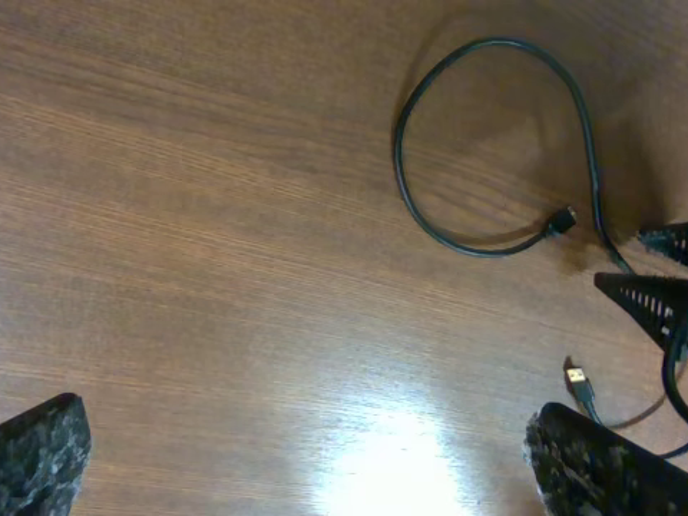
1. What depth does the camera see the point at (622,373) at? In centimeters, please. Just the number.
43.5
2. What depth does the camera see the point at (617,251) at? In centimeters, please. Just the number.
41.1
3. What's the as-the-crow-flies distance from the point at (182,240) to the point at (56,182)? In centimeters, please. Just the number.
8.2
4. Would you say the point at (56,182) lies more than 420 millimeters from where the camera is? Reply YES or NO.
NO
